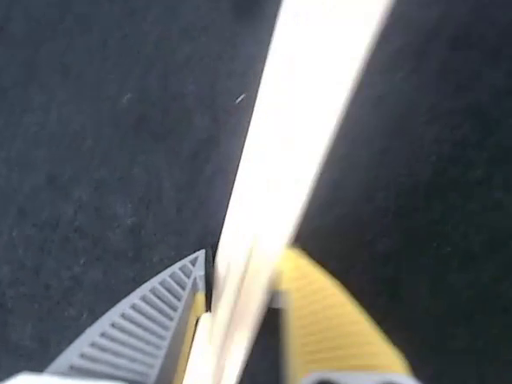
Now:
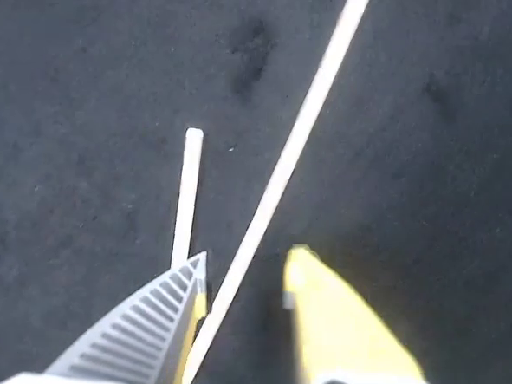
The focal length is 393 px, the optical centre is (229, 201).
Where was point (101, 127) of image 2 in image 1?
[69, 122]
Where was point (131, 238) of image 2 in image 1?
[158, 257]
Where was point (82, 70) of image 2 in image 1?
[16, 49]
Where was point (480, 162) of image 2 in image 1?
out of view
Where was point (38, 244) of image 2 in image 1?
[49, 294]
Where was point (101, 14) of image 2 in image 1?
out of view
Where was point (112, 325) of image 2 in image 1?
on the gripper
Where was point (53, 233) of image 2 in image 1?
[61, 277]
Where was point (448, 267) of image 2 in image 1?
out of view
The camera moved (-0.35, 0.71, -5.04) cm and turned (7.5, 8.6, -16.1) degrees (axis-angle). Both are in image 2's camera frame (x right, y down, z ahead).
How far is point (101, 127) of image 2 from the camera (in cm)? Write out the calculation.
Match in image 1: (69, 122)
Lens distortion: small
Without the rotation = (69, 122) rotated by (-7.5, -8.6, 16.1) degrees = (24, 119)
Disparity in x = 24 - 101 = -77 px
Pixels from centre = 24 - 229 = -205 px
Depth = (focal length * move right - pixels from centre * move ahead) / disparity = (393 * (-0.35) - (-205) * (-5.04)) / (-77) = (-137.55 - 1033.2) / (-77) = -1170.75 / (-77) = 15.2 cm
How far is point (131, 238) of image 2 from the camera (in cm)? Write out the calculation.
Match in image 1: (158, 257)
Lens distortion: small
Without the rotation = (158, 257) rotated by (-7.5, -8.6, 16.1) degrees = (72, 281)
Disparity in x = 72 - 131 = -59 px
Pixels from centre = 72 - 229 = -157 px
Depth = (focal length * move right - pixels from centre * move ahead) / disparity = (393 * (-0.35) - (-157) * (-5.04)) / (-59) = (-137.55 - 791.28) / (-59) = -928.83 / (-59) = 15.7 cm
